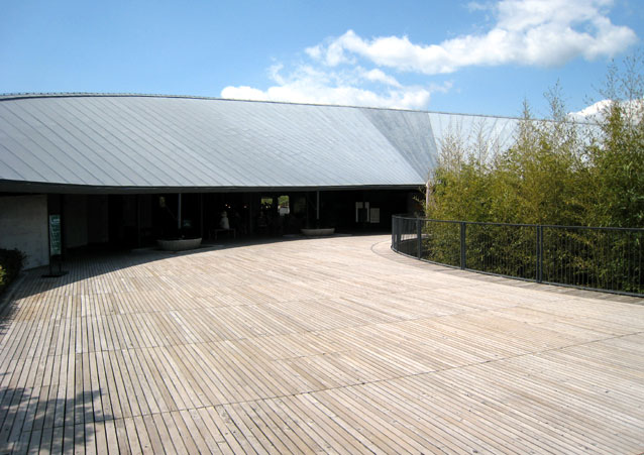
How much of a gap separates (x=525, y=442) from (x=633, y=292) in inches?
246

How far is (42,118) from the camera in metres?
16.0

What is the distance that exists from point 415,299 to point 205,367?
4260 millimetres

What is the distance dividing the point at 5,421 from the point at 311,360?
272 centimetres

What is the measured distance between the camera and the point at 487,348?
5711mm

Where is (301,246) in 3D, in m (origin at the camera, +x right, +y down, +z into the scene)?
(-0.70, 0.65, 17.34)

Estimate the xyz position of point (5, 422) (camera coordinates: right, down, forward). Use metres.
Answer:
(-2.38, 1.46, 3.86)

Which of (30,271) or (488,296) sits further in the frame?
(30,271)

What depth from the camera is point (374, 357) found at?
5441 mm

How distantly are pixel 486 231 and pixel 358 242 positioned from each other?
7937 millimetres

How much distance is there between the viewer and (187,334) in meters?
6.40

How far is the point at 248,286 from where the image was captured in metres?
9.87

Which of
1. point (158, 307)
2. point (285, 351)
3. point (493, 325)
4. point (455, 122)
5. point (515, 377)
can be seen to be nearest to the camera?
point (515, 377)

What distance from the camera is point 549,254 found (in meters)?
9.69

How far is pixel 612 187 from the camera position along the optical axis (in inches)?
344

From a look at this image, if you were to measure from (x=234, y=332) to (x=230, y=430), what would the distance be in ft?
9.16

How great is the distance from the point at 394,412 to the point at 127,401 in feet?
7.21

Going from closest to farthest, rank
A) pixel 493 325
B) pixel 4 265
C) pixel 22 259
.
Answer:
pixel 493 325, pixel 4 265, pixel 22 259

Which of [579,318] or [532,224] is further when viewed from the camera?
[532,224]

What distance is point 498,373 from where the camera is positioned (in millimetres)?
4902

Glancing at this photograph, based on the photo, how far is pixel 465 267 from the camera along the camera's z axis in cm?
1155

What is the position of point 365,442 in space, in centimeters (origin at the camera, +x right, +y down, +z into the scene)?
(31, 150, 357)
